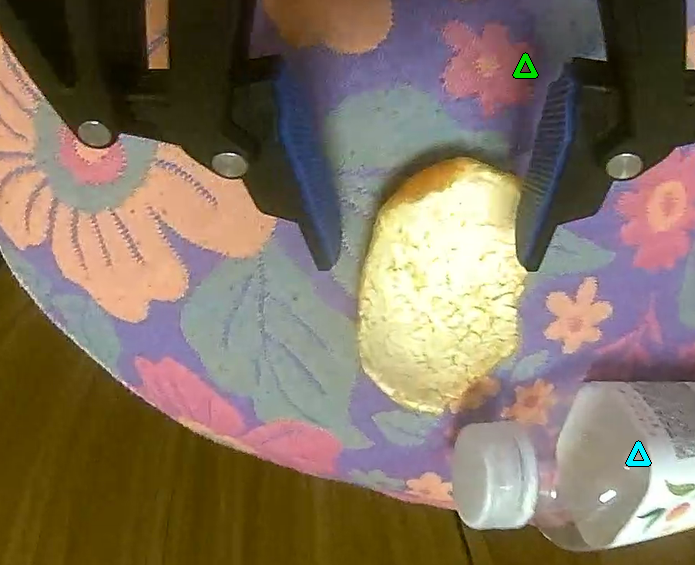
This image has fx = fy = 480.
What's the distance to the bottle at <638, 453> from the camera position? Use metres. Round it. 0.14 meters
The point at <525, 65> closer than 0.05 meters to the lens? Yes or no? no
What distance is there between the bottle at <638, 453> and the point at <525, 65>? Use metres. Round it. 0.13 meters
